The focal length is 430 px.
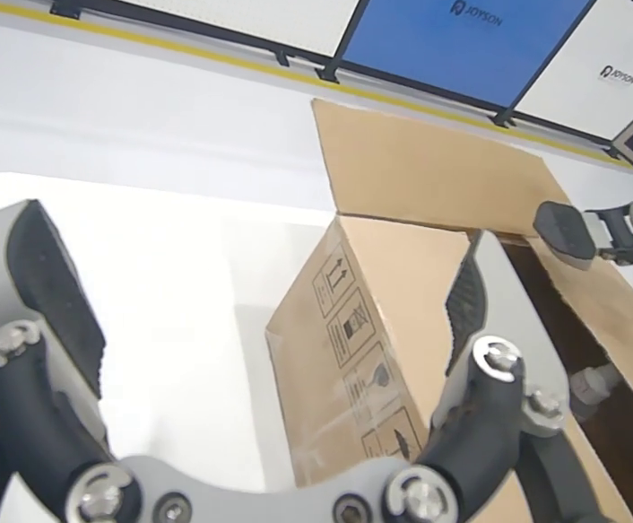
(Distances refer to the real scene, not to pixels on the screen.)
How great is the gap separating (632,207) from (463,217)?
0.396ft

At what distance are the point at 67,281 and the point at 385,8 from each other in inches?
103.96

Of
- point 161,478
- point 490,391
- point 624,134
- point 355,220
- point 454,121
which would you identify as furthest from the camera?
point 454,121

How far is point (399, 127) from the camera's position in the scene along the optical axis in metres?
0.388

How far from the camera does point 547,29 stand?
2624mm

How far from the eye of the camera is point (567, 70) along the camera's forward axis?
293.3cm

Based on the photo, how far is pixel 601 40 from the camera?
2798mm

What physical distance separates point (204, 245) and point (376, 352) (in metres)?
0.253

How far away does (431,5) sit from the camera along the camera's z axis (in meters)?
2.337

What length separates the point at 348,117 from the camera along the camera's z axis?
36.2 centimetres

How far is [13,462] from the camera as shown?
64 mm

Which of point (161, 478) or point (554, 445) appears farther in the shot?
point (554, 445)

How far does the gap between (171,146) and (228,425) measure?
55.60 inches

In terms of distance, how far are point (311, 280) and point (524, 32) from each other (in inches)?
117.13

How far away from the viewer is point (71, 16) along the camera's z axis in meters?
1.887

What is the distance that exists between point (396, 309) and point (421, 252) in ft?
0.218

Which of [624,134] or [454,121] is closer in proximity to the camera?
[624,134]

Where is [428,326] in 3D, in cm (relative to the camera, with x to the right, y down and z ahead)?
(6.6, 3.8, 27.2)

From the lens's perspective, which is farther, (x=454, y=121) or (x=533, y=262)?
(x=454, y=121)

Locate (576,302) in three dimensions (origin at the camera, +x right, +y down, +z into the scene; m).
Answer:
(0.203, 0.032, 0.362)

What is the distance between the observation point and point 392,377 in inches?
9.65

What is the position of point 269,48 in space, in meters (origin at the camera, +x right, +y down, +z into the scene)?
(-0.256, -1.201, 2.292)

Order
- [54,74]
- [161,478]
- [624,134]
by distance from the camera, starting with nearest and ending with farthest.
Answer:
[161,478]
[624,134]
[54,74]
